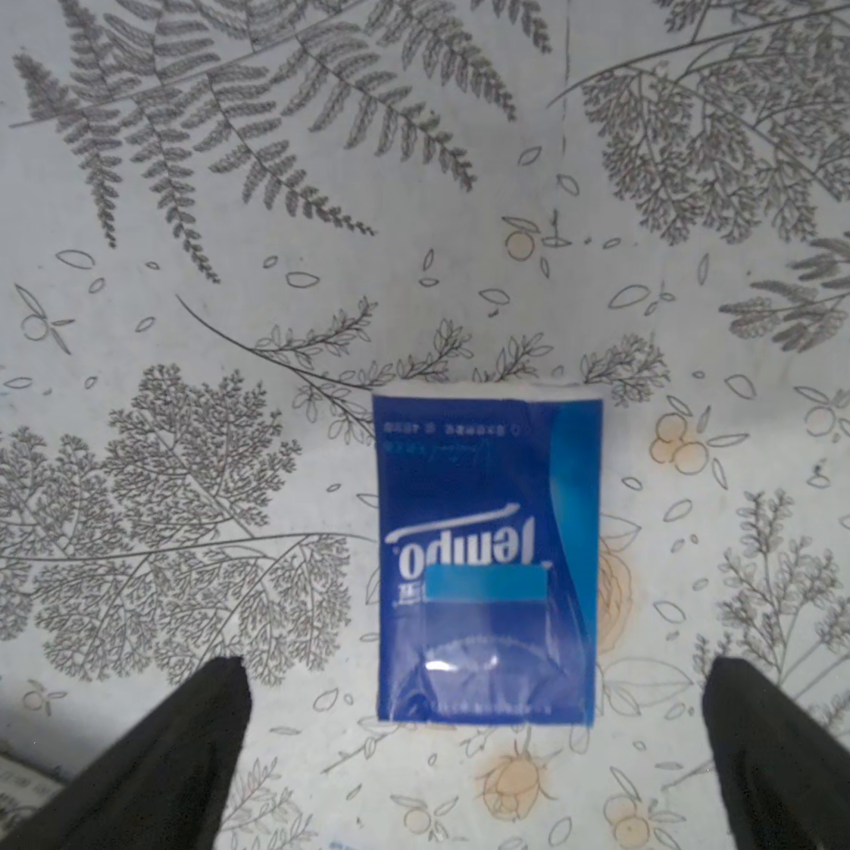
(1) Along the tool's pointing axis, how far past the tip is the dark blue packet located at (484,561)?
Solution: 2.3 centimeters
